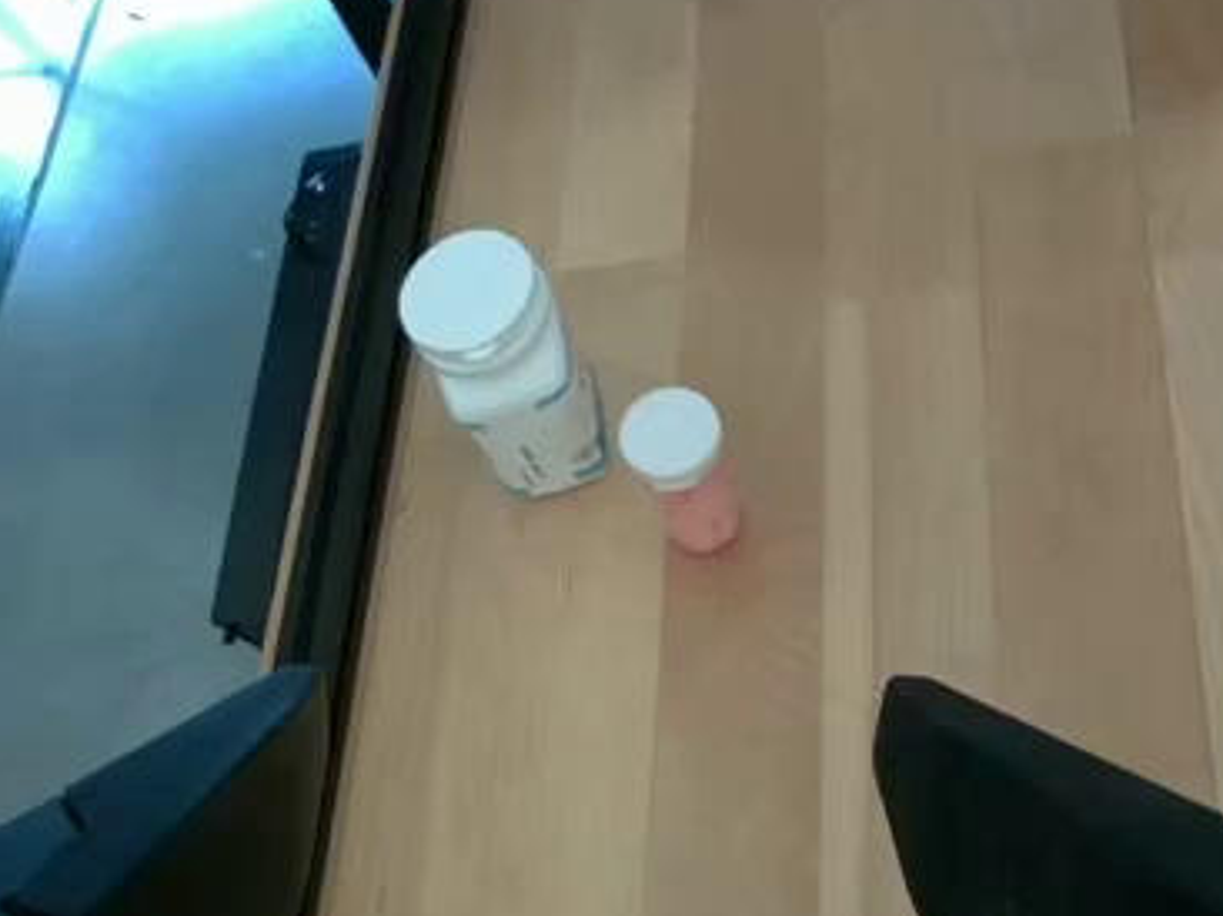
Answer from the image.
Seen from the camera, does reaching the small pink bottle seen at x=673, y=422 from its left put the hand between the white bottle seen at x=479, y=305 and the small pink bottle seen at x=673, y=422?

Yes.

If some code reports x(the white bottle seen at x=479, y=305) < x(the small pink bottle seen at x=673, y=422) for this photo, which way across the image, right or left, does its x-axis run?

Right.

